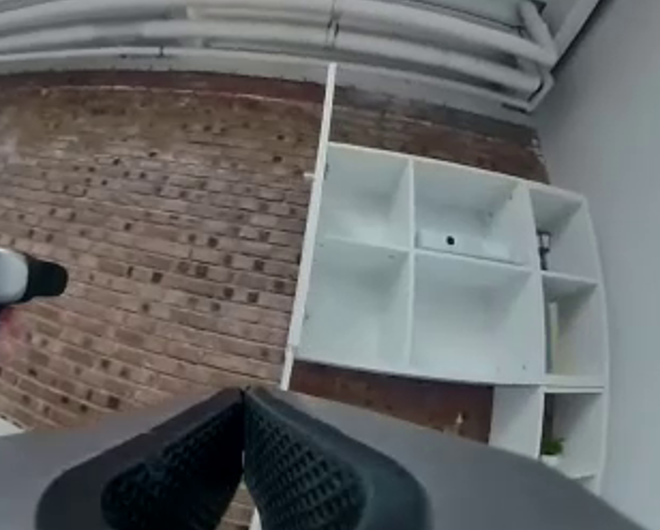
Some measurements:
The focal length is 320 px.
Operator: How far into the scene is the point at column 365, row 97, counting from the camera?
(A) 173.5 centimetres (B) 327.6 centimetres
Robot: A
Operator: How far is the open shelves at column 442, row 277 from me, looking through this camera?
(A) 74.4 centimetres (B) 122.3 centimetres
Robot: B
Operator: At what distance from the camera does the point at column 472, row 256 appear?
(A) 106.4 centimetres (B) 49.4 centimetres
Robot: A
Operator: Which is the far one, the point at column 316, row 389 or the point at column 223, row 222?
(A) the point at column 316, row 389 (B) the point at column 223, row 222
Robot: B
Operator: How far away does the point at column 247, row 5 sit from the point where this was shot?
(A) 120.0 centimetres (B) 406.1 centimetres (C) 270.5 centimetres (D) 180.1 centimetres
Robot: A
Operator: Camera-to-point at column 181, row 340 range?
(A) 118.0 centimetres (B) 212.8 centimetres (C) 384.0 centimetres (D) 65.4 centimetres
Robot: A
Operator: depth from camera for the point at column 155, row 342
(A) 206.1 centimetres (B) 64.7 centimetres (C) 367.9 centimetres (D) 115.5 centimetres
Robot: D
